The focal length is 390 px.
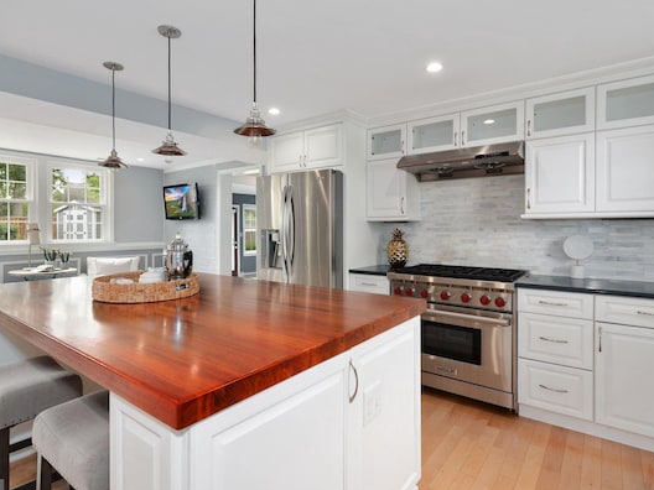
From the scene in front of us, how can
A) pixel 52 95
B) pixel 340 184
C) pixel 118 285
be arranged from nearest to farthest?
pixel 118 285 < pixel 52 95 < pixel 340 184

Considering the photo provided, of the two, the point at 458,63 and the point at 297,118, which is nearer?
the point at 458,63

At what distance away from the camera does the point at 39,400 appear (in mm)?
1577

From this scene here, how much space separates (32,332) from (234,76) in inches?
85.5

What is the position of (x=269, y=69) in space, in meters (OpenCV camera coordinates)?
(-0.40, -1.21, 2.66)

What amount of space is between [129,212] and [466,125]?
553 cm

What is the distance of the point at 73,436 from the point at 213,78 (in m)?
2.45

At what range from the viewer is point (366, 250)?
12.9ft

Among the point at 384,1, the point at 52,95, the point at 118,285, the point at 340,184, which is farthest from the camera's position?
the point at 340,184

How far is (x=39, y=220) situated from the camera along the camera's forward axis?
5423 millimetres

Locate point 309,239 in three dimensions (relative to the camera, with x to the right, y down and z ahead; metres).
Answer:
(-0.18, -0.05, 3.71)

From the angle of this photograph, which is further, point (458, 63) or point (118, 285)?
point (458, 63)

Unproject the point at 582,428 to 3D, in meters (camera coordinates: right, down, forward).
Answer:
(1.67, 1.20, 2.60)

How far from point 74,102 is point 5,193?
3599 millimetres

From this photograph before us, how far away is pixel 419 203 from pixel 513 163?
91 centimetres

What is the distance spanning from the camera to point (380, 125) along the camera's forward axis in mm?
3760

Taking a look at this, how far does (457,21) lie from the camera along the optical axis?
2.11 meters

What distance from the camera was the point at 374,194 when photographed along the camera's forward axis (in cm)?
383

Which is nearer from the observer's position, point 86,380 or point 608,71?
point 86,380

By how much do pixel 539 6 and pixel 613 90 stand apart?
3.75 feet

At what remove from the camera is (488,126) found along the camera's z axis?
10.5 ft

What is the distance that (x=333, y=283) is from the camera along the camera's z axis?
3594 mm

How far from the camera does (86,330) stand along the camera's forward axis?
1.16 metres
